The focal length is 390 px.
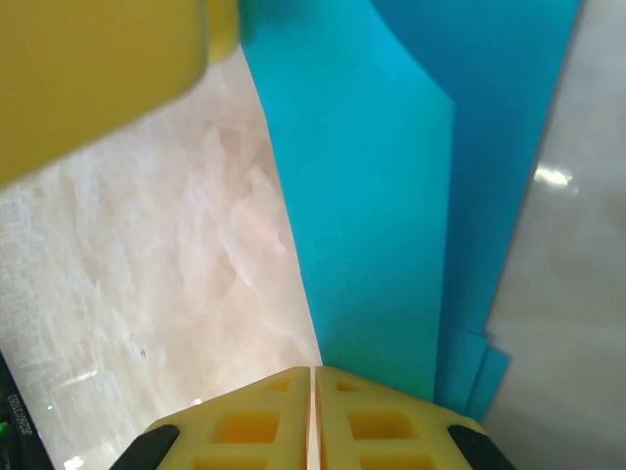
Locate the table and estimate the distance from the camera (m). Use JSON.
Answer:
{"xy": [196, 273], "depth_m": 0.125}

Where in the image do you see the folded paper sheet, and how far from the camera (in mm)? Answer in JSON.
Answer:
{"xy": [381, 216], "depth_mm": 78}

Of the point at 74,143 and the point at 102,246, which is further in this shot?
the point at 102,246

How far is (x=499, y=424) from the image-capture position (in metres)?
0.07

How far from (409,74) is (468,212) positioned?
27 mm

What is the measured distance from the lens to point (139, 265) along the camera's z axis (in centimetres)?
15.0

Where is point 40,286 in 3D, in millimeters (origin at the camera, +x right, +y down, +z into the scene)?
(-170, 29, 238)

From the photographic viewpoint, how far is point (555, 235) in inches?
2.38

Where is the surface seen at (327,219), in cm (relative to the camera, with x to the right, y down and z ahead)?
(0.3, -0.4, 8.7)

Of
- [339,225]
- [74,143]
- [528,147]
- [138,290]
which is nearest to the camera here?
[74,143]

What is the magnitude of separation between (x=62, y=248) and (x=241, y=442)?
0.602 ft

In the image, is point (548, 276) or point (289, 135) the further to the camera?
point (289, 135)

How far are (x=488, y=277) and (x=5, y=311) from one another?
1.206 ft

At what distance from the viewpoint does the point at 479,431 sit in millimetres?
62

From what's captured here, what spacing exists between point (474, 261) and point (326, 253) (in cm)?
3.3

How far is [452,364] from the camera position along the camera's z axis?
0.07 meters

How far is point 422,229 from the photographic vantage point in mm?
74

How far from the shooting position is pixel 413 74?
0.07 m

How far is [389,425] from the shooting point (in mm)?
70
